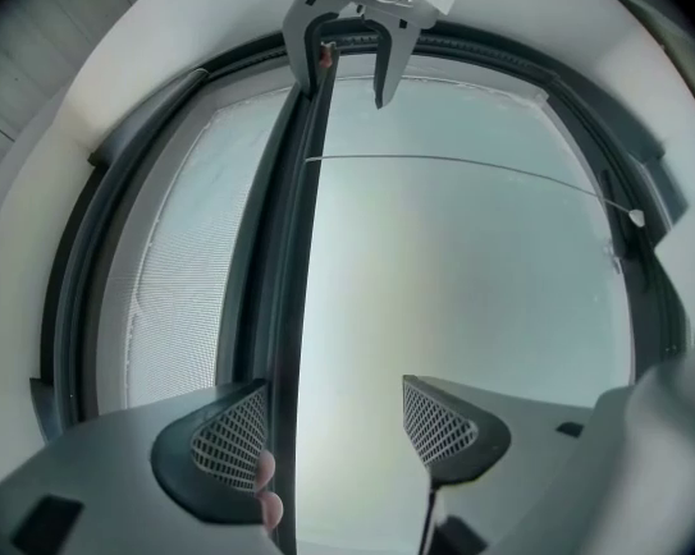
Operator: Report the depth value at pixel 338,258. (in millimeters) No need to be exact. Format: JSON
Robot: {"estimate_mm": 179}
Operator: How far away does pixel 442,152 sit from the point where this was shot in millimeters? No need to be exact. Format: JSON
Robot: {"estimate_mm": 206}
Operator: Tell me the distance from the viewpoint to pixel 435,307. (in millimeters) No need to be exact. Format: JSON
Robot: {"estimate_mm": 156}
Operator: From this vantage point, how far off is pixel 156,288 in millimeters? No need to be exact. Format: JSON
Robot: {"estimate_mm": 201}
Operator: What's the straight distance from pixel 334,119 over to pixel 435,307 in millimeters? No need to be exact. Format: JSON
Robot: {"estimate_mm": 295}
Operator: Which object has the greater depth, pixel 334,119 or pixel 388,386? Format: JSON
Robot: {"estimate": "pixel 334,119"}
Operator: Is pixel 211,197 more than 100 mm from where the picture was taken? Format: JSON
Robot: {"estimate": true}
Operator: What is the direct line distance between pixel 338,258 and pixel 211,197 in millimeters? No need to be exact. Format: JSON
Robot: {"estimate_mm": 217}
